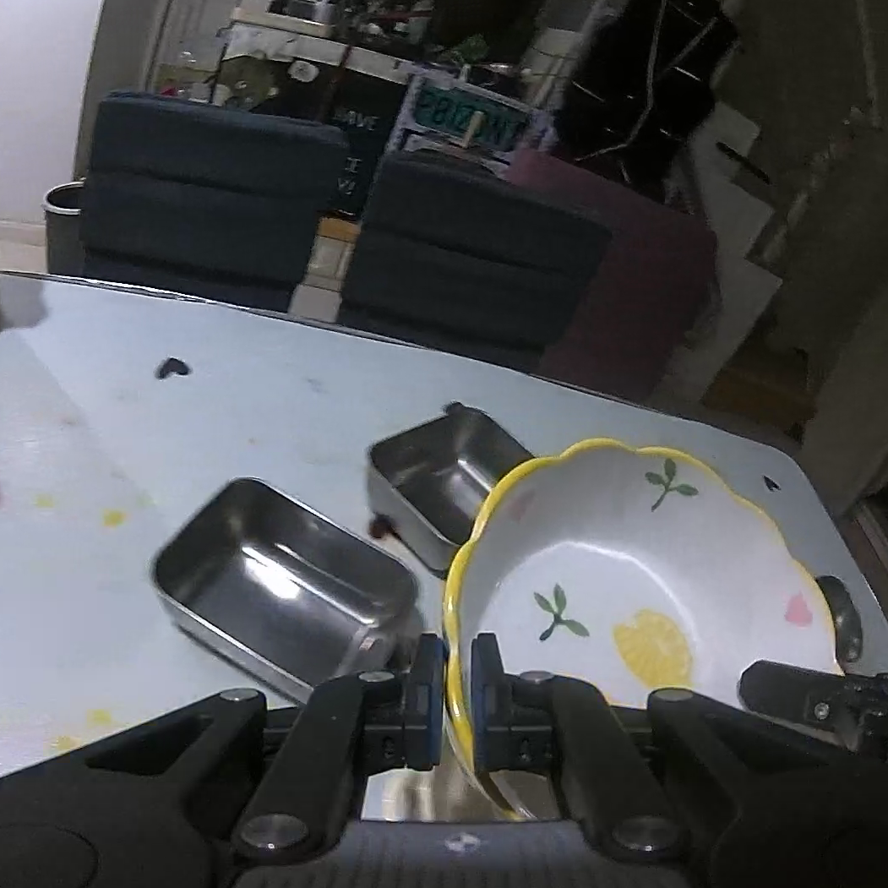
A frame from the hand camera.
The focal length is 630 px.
Is the width of the small square steel tray at column 295, row 599 above 10in? (Y/N) N.
From this vantage point, how far off is the small square steel tray at column 295, row 599? 14.9in.
